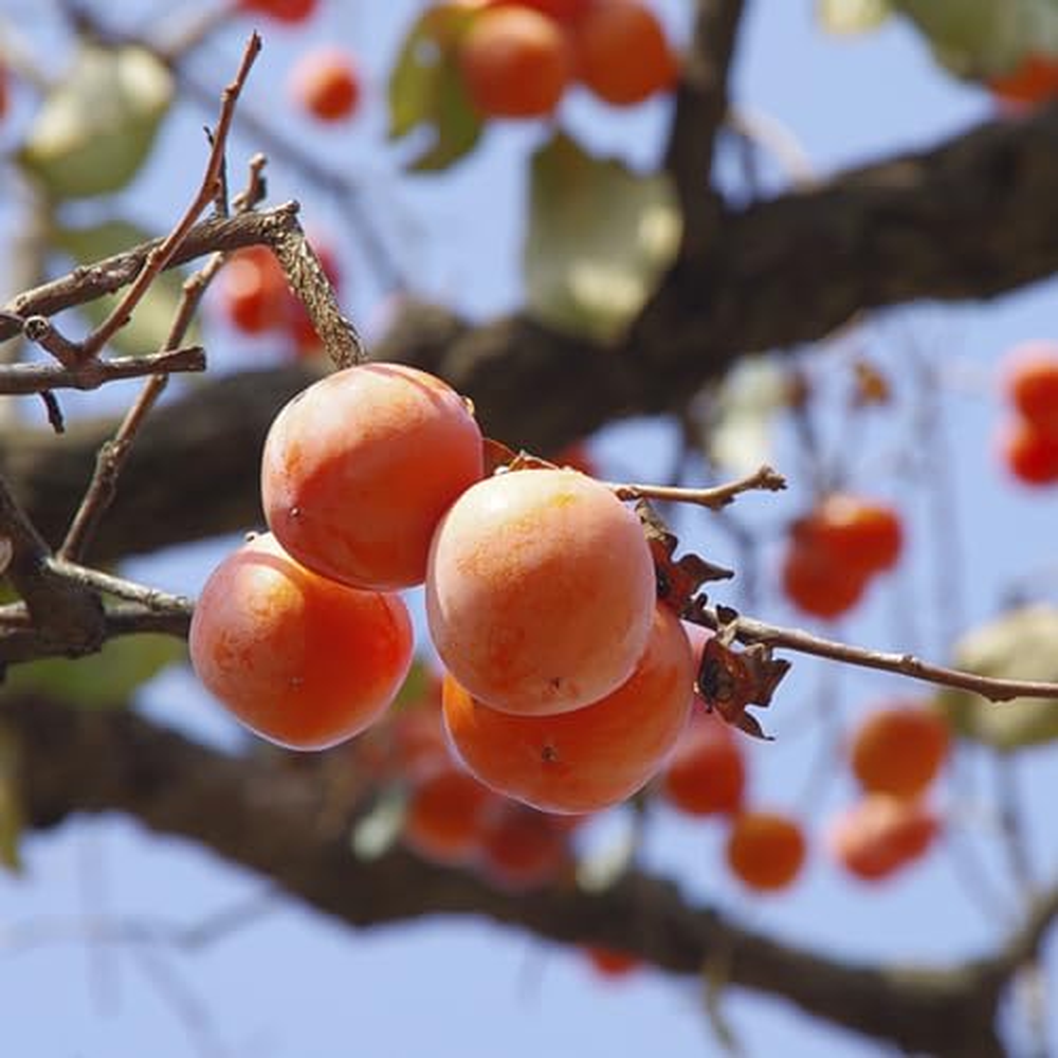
Question: In this photo, does the persimmon at column 582, row 735 lie less than 110cm from the point the shot was taken from?
[a] No
[b] Yes
Answer: [b]

Question: The point at column 455, row 578 vs the thin twig at column 149, row 392: is the first one nearer the camera?
[a] No
[b] Yes
Answer: [b]

Question: What's the straight distance from the bare branch at column 187, row 221 over to the thin twig at column 149, row 392?
[a] 10.7cm
[b] 16.1cm
[c] 36.6cm
[d] 24.3cm
Answer: [a]

Question: distance from the persimmon at column 582, row 735 to the dried leaf at column 671, row 568?
[a] 1.4cm
[b] 4.8cm
[c] 2.6cm
[d] 0.8cm
Answer: [b]

